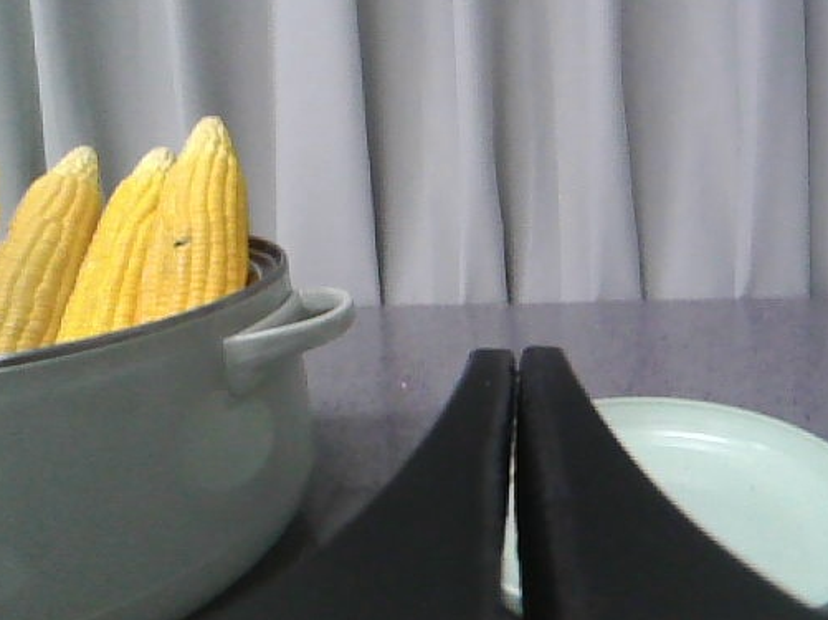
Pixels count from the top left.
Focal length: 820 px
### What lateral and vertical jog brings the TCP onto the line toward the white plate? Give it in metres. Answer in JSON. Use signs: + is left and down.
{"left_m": -0.120, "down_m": 0.200}

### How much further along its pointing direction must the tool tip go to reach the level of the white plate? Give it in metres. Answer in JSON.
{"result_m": 0.220}

